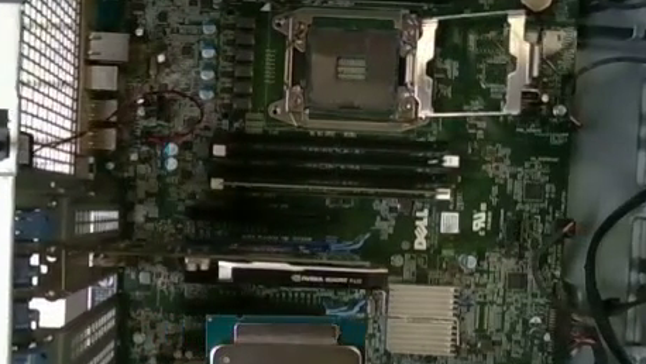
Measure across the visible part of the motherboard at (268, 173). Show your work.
Physical span ≈ 30.4 cm
Edges: (93, 173), (566, 173)
Span in pixels = 566 − 93 = 473 px
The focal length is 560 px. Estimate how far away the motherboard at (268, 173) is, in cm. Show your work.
Depth = focal length × physical span ÷ span in pixels = 560 × 30.4 ÷ 473 = 36.0 cm
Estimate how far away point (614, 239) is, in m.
0.376
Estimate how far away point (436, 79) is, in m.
0.358
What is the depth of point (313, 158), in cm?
35.7
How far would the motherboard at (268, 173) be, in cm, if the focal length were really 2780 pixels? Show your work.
Depth = focal length × physical span ÷ span in pixels = 2780 × 30.4 ÷ 473 = 178.7 cm
